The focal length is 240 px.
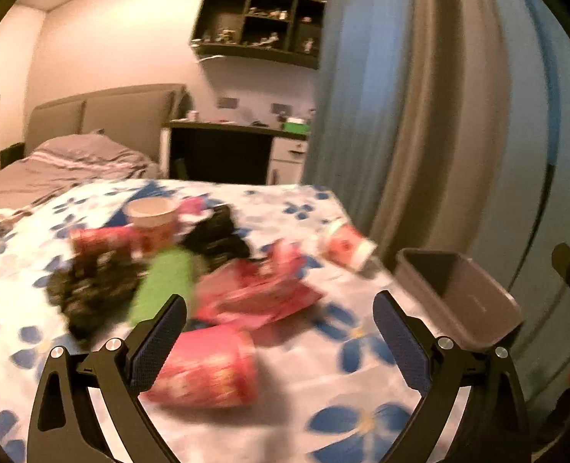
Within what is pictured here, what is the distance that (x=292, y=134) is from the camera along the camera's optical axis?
1370mm

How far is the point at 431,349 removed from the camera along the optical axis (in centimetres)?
6.3

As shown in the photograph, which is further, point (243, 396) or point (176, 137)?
point (176, 137)

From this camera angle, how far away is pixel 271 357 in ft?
0.659

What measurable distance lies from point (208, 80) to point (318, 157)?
4.022 feet

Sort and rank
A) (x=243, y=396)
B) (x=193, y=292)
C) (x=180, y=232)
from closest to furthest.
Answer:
(x=243, y=396), (x=193, y=292), (x=180, y=232)

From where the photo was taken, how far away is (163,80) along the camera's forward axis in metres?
1.451

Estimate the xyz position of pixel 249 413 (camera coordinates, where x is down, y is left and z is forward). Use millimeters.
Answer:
(145, 27, 143)

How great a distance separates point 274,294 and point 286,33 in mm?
1886

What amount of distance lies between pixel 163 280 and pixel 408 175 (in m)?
0.535

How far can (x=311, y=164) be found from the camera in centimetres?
130.3

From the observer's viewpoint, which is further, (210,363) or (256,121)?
(256,121)

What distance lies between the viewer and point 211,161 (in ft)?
5.210

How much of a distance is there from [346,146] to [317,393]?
2.889ft

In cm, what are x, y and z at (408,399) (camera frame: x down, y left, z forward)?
(16.4, -12.2, 16.1)

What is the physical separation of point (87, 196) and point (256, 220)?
0.461 metres

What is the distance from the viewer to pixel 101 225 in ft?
1.128

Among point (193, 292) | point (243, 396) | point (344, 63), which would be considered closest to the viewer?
point (243, 396)

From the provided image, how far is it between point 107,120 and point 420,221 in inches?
81.15

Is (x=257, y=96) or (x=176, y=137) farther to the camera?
(x=257, y=96)

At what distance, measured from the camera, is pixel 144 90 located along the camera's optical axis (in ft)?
4.508

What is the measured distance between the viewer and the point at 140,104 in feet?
4.358

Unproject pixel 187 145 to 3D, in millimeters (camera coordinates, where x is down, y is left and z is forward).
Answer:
(-635, 717, 1534)
